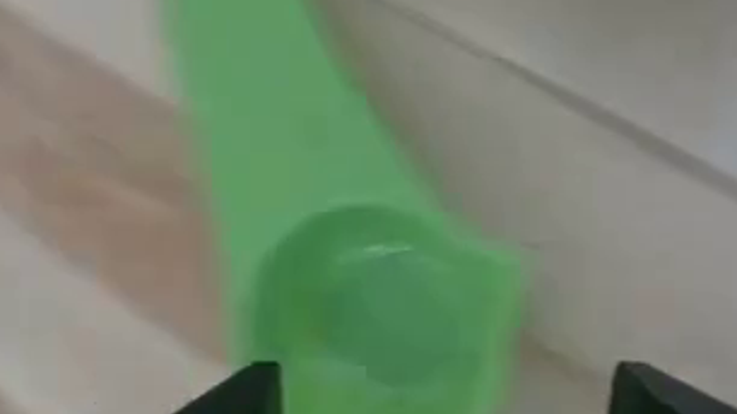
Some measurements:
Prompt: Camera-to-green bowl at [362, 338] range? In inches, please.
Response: It's about 5.9 inches away.

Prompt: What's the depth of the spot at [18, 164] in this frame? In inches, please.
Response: The camera is 8.1 inches from the spot at [18, 164].

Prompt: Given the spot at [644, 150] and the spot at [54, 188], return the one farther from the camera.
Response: The spot at [54, 188].

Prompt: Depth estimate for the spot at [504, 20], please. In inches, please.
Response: Its depth is about 6.1 inches.

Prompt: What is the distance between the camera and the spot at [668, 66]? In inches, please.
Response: Its depth is about 5.6 inches.

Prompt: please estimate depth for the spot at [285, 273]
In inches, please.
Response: 5.9 inches.

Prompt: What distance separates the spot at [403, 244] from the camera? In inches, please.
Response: The spot at [403, 244] sits about 5.7 inches away.

